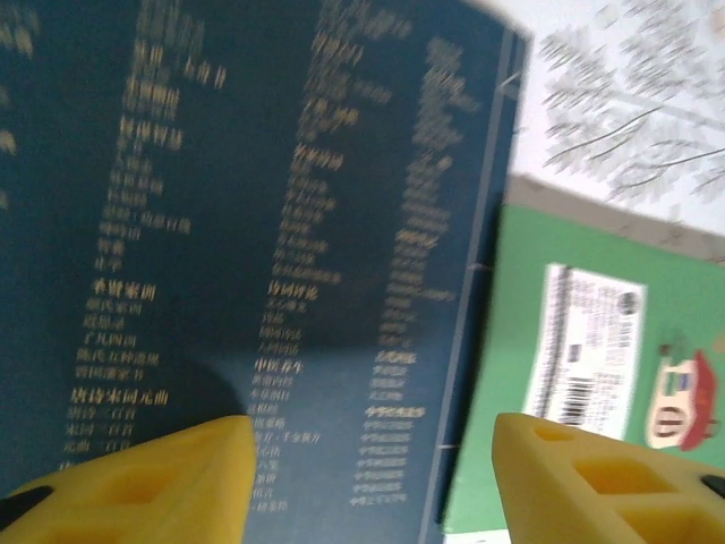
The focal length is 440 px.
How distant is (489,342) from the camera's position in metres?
0.117

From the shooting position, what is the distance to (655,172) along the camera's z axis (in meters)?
0.158

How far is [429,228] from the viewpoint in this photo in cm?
11.1

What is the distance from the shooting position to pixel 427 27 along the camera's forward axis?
0.109 meters

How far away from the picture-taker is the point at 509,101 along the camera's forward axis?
12.3 centimetres

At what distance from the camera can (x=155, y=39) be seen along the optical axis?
8.3 cm

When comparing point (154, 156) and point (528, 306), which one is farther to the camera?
point (528, 306)

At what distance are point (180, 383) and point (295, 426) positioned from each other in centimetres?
2.7

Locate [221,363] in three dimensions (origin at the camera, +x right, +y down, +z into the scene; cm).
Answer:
(-3.0, 1.9, 9.1)

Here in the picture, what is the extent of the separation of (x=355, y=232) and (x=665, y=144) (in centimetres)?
13.2

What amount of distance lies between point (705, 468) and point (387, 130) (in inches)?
3.43

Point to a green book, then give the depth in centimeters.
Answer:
(589,340), 12.8 centimeters

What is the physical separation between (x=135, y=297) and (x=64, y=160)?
0.089 feet

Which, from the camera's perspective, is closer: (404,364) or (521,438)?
(521,438)

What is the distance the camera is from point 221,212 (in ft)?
0.292

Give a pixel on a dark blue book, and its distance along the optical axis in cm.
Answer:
(283,227), 9.5 cm

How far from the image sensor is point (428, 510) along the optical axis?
114mm

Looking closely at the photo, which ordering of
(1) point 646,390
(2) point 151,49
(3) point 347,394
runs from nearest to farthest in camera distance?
(2) point 151,49, (3) point 347,394, (1) point 646,390

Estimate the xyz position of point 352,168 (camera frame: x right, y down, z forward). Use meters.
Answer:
(-0.003, -0.024, 0.100)
